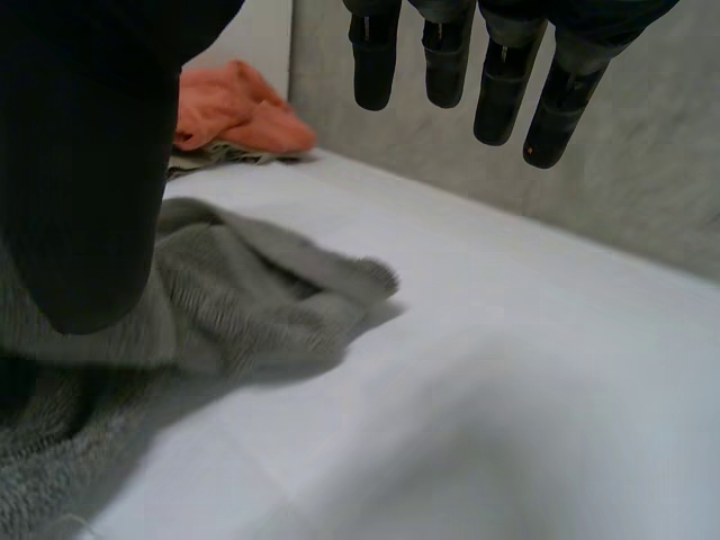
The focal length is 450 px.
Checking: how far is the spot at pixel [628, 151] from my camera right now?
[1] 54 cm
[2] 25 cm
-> 1
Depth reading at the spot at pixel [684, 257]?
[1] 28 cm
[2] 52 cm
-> 2
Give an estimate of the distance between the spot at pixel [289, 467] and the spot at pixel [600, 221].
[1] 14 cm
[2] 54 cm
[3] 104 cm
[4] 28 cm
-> 2
